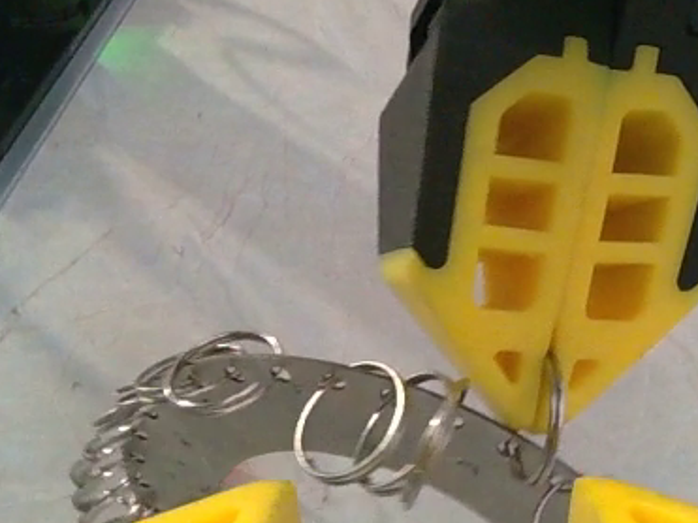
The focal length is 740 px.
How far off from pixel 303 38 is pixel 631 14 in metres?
0.354

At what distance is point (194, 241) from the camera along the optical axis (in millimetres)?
325

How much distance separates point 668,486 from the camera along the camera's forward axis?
32.6cm

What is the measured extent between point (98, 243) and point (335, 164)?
125 millimetres

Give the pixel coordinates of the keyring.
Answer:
(471, 475)

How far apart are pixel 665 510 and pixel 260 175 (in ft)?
0.981

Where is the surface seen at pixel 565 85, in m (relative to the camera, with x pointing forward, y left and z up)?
(0.102, -0.031, 0.025)

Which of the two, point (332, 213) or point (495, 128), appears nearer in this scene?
point (495, 128)

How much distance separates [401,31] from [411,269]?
1.283 feet

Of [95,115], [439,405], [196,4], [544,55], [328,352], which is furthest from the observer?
[196,4]

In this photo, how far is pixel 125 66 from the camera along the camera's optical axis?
37.3cm

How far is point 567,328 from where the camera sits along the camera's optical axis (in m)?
0.115

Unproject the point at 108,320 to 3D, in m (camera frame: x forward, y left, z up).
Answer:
(0.291, 0.091, -0.022)

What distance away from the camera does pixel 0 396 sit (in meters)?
0.264

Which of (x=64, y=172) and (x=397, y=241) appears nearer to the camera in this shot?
(x=397, y=241)

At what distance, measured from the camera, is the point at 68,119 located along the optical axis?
1.124 ft

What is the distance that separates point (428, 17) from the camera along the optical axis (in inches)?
5.40

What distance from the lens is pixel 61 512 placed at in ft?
0.812
